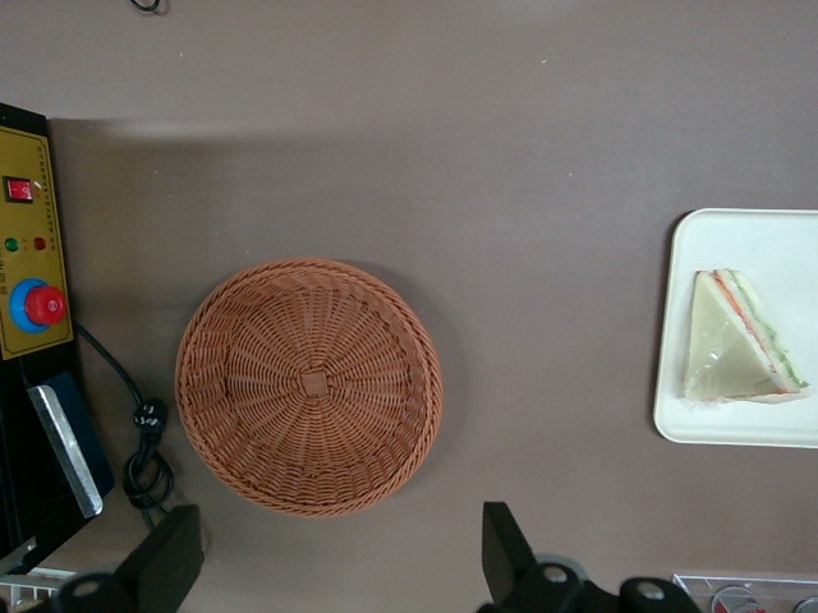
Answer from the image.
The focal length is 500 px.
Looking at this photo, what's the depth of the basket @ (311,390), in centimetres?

Approximately 58.2 centimetres

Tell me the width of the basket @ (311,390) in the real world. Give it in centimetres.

Approximately 29.3 centimetres

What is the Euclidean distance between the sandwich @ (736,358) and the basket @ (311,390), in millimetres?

Approximately 458 millimetres

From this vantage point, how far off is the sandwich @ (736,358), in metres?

Approximately 0.500 metres

